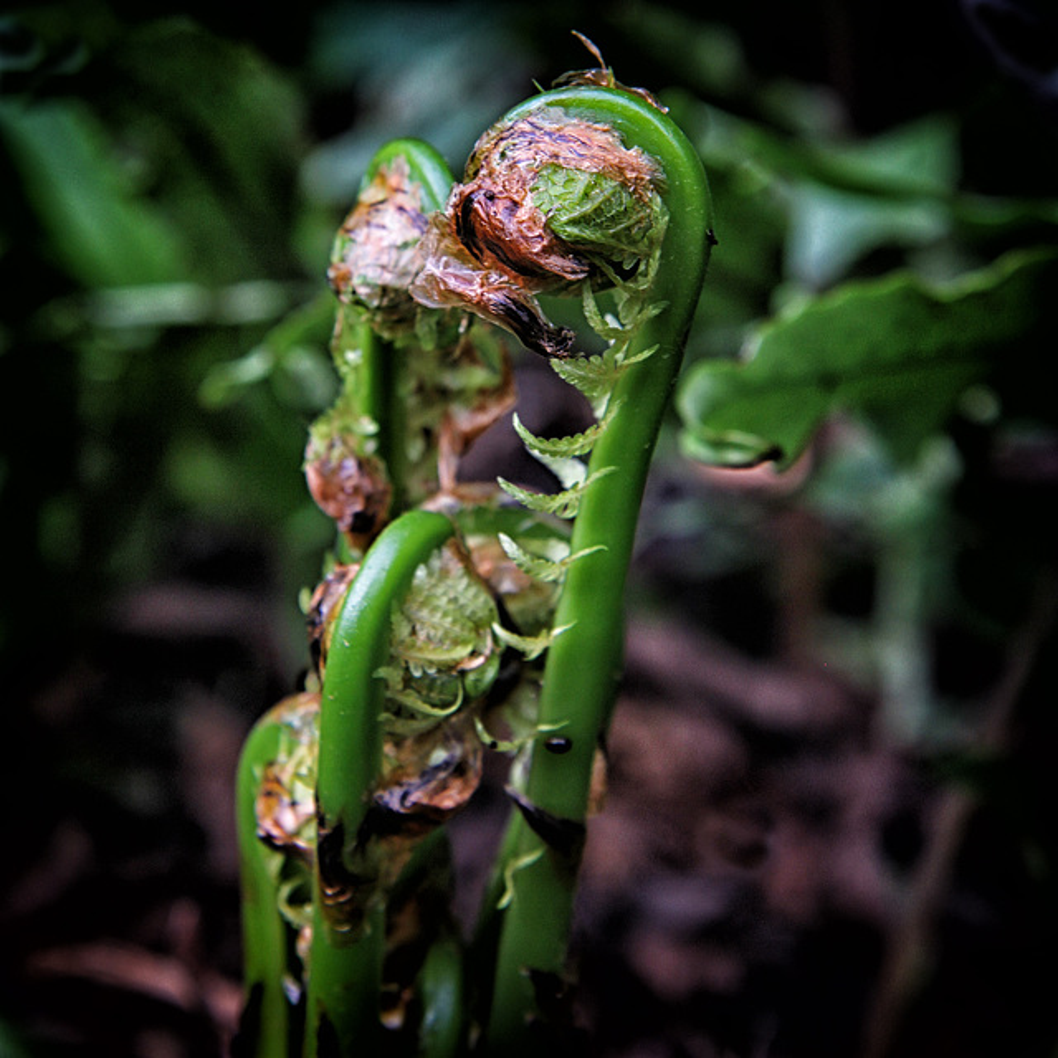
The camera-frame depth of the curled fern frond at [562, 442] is 178 mm.
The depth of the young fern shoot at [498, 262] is 171 mm.
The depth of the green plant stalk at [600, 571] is 186 mm.
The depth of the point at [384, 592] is 178 mm.
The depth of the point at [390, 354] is 195 mm.
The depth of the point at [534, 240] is 167 mm.
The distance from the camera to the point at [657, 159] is 170 mm.
